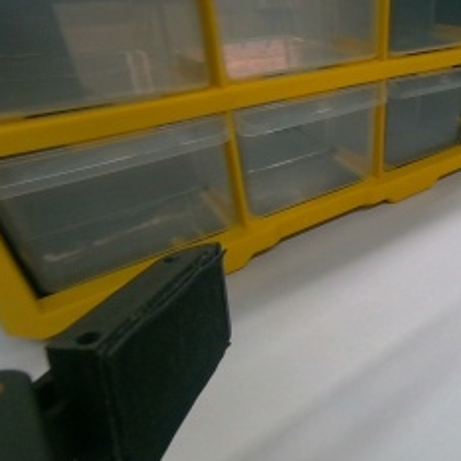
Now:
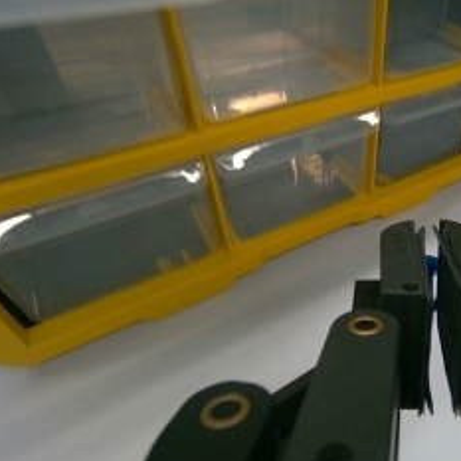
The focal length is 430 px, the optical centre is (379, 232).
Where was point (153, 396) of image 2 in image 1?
hidden
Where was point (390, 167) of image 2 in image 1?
[393, 156]
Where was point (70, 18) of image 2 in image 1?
out of view
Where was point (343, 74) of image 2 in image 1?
[350, 46]
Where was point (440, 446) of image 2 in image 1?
out of view
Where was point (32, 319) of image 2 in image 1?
[45, 289]
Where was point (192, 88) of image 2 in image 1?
[216, 40]
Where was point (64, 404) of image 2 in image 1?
hidden
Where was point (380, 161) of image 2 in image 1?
[386, 143]
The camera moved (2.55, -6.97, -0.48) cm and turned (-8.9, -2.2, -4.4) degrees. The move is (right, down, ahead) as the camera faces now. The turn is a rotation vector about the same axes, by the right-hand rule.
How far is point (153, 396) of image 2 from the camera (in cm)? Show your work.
In image 1: hidden, so can't triangulate
Depth ≈ 24.5 cm
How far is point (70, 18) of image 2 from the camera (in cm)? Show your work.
In image 1: out of view, so can't triangulate
Depth ≈ 17.0 cm
